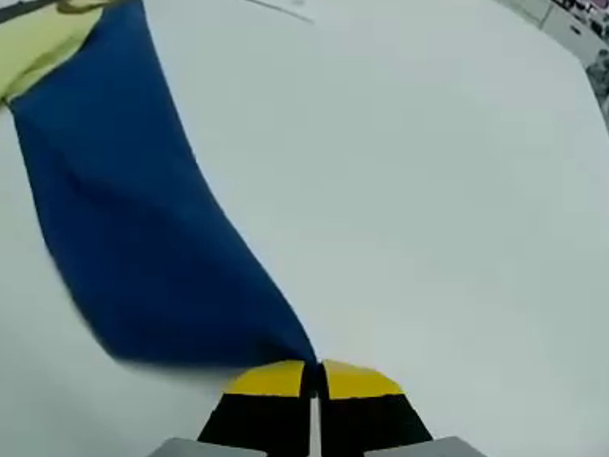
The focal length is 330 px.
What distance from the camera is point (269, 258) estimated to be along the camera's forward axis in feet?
0.559

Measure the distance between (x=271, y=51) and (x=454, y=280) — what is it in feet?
0.783

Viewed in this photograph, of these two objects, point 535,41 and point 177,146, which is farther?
point 535,41

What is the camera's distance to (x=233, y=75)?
242 mm

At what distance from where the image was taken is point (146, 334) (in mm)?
139

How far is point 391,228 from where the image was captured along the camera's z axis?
19.2 cm

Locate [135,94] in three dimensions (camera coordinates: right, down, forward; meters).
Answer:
(-0.126, -0.098, 0.211)

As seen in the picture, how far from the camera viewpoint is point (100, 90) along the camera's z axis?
0.682 feet

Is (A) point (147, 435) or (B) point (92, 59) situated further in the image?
(B) point (92, 59)

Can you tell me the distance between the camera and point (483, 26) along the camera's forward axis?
1.424ft

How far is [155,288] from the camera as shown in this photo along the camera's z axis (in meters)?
0.148

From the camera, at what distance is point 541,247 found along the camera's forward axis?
0.675 ft

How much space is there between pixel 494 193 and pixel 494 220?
2.7 centimetres

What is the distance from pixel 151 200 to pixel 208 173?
3.8 centimetres

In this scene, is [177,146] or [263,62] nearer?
[177,146]

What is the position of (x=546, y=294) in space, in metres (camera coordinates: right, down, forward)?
(0.167, 0.048, 0.186)

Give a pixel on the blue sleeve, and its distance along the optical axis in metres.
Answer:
(133, 214), 0.165 metres

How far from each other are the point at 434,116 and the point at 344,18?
17.7 cm
